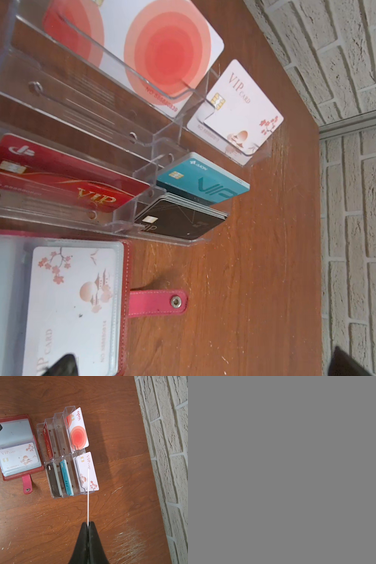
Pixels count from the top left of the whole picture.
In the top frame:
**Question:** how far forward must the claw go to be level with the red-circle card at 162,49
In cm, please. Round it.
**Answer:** 12 cm or so.

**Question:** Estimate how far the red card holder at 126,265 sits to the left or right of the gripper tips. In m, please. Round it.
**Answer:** About 0.06 m to the left.

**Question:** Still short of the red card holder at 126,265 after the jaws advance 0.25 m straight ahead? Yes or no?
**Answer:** no

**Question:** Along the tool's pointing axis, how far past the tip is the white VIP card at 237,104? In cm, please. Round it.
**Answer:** It's 16 cm.

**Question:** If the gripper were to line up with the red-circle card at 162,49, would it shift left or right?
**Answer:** For the red-circle card at 162,49, it's left.

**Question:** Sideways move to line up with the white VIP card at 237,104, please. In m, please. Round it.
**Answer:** Probably 0.03 m to the right.

